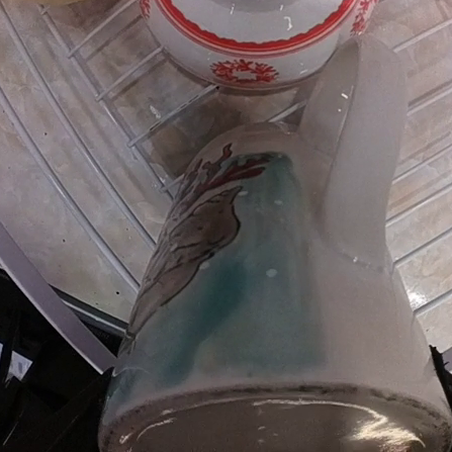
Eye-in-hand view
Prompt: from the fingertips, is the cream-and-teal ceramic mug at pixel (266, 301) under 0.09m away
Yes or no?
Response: yes

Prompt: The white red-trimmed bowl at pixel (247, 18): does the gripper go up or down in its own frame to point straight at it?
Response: up

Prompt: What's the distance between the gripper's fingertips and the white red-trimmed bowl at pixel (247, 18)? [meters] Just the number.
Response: 0.115

